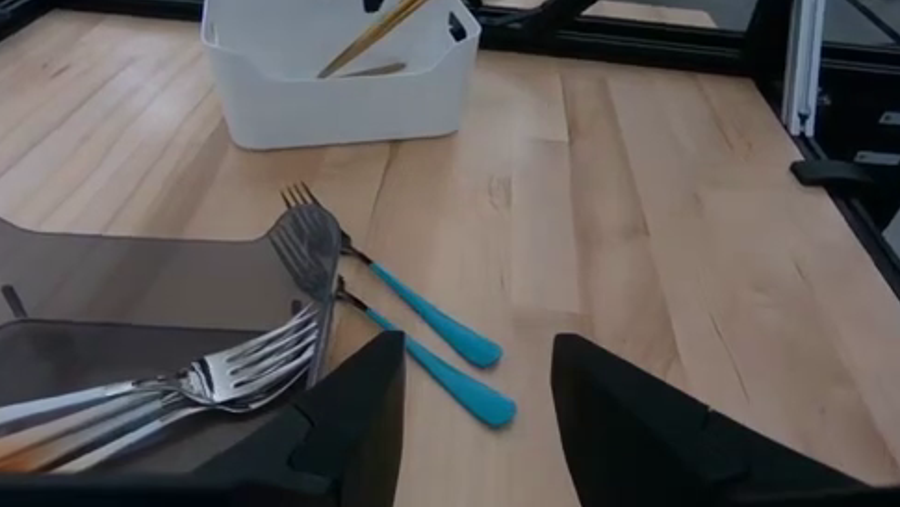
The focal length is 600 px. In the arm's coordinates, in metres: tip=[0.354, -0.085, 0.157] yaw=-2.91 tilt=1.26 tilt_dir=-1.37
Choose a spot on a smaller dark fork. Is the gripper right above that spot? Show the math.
Smaller dark fork: at (472, 346)
Spot straight below the gripper: below the picture
Gap right in the picture ≈ 0.023 m
Gap up in the picture ≈ 0.147 m
Picture right, in the arm's axes = (cos(yaw), sin(yaw)) = (cos(-2.91), sin(-2.91)) = (-0.973, -0.230)
Picture up, in the arm's axes = (-sin(yaw), cos(yaw)) = (0.230, -0.973)
Move = gap right · picture right + gap up · picture up = 0.023 · (-0.973, -0.230) + 0.147 · (0.230, -0.973) = (0.011, -0.148) m
Target = tip + move = (0.354, -0.085) + (0.011, -0.148) = (0.365, -0.233) m
Distance to move = √(0.011² + (-0.148)²) = 0.148 m
Lined up (within 0.02 m)? 0.148 ≥ 0.02, so no
